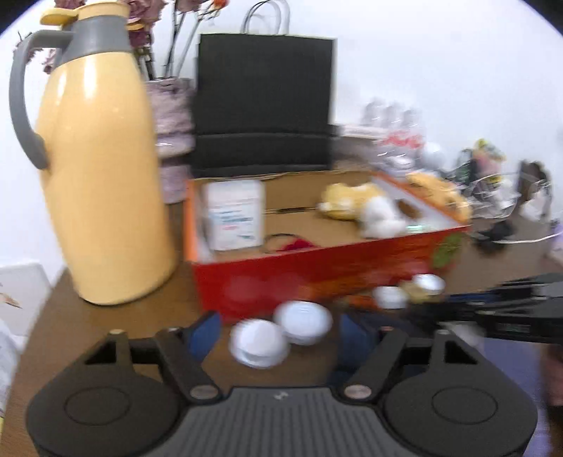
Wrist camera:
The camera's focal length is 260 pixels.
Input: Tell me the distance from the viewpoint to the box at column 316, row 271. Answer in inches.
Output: Depth: 8.7 inches.
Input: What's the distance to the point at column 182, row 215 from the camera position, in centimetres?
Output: Close to 42.2 centimetres.
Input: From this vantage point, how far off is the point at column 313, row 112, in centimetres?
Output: That's 43.3 centimetres.
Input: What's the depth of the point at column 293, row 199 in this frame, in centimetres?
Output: The depth is 42.7 centimetres.
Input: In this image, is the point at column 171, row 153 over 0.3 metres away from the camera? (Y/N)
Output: Y
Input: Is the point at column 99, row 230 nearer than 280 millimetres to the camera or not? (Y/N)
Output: Y
